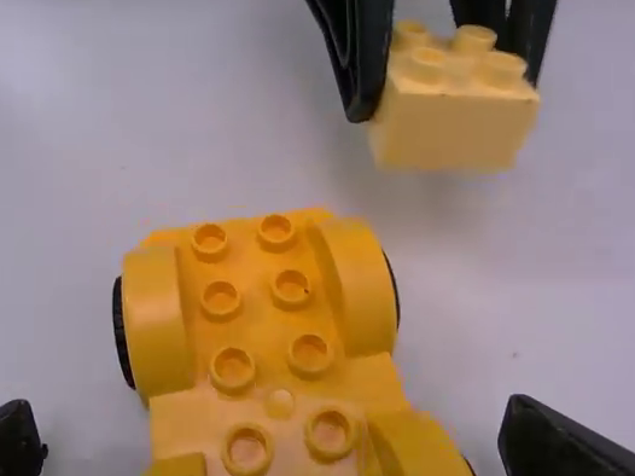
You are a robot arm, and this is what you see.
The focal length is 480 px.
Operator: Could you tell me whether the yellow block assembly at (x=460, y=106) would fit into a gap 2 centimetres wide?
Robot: No
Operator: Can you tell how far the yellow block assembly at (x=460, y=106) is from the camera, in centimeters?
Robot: 10.0
